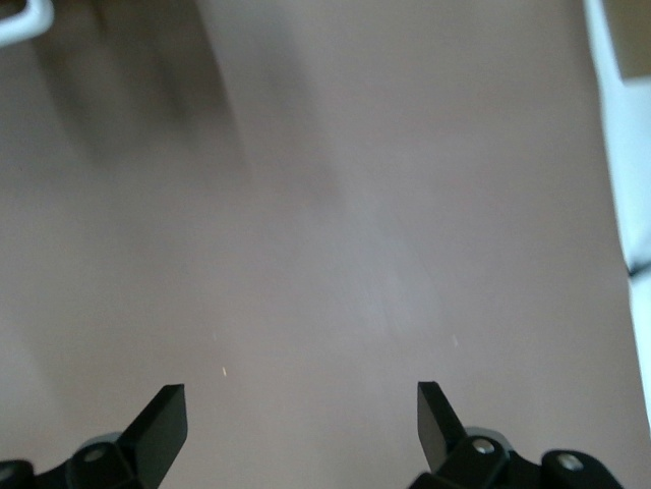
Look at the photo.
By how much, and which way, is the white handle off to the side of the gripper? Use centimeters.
17.9 cm left
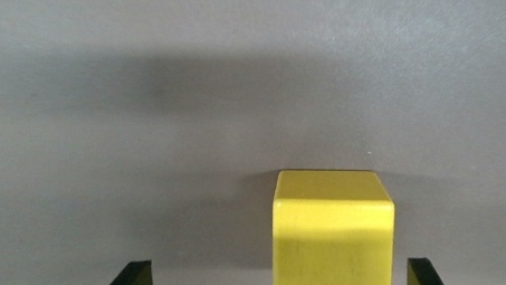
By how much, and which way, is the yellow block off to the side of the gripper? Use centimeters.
2.1 cm right
